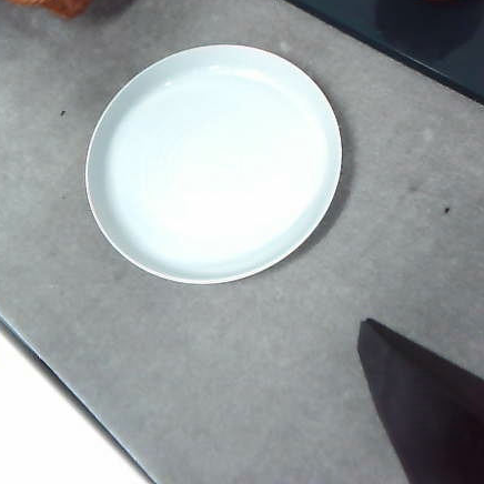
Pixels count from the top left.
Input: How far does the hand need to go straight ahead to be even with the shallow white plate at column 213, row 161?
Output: ~25.9 cm
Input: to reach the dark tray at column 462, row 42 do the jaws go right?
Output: Yes
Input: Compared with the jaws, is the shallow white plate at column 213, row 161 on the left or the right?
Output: Right
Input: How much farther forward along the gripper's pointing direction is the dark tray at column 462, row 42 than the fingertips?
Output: ~27.1 cm
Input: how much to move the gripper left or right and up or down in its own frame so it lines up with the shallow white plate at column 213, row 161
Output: Right 2.9 cm, down 2.5 cm
